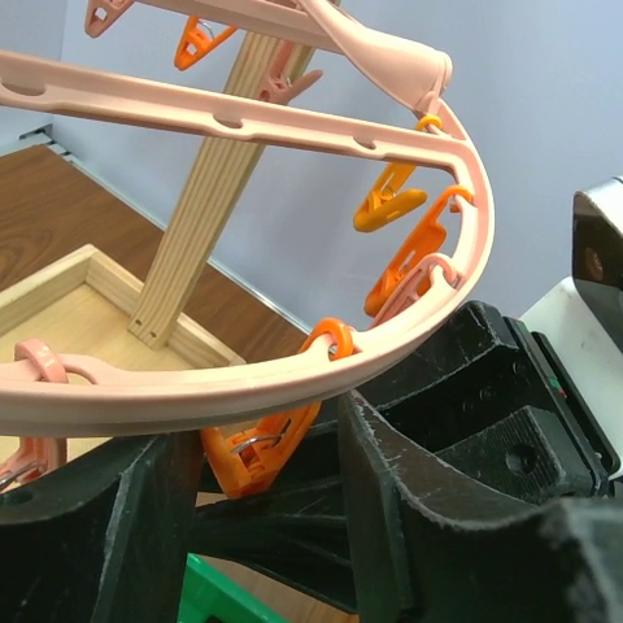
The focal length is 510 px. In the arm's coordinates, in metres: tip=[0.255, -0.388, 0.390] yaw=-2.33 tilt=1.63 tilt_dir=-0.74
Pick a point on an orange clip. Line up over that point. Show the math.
Orange clip: at (245, 460)
Where the gripper would land: (271, 399)
Error right in the image ~ 0.001 m
Error up in the image ~ -0.007 m
Image right, in the arm's axes = (cos(yaw), sin(yaw)) = (cos(-2.33), sin(-2.33)) = (-0.688, -0.725)
Image up, in the arm's axes = (-sin(yaw), cos(yaw)) = (0.725, -0.688)
Move = error right * image right + error up * image up = 0.001 * (-0.688, -0.725) + (-0.007) * (0.725, -0.688) = (-0.006, 0.004) m
Target = tip + move = (0.255, -0.388) + (-0.006, 0.004) = (0.249, -0.384) m
Length of the move = sqrt((-0.006)**2 + 0.004**2) = 0.007 m
Lined up before the move (within 0.02 m)? 0.007 < 0.02, so yes
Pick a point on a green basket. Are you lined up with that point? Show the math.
Green basket: at (214, 597)
Where the gripper would land: (271, 399)
Error right in the image ~ 0.080 m (measured parallel to the ground, though from here the point appears left of the landing spot)
Error up in the image ~ 0.045 m (measured parallel to the ground, though from here the point appears below the landing spot)
Image right, in the arm's axes = (cos(yaw), sin(yaw)) = (cos(-2.33), sin(-2.33)) = (-0.688, -0.725)
Image up, in the arm's axes = (-sin(yaw), cos(yaw)) = (0.725, -0.688)
Move = error right * image right + error up * image up = 0.080 * (-0.688, -0.725) + 0.045 * (0.725, -0.688) = (-0.022, -0.089) m
Target = tip + move = (0.255, -0.388) + (-0.022, -0.089) = (0.233, -0.477) m
Length of the move = sqrt((-0.022)**2 + (-0.089)**2) = 0.092 m
Lined up (within 0.02 m)? 0.092 >= 0.02, so no
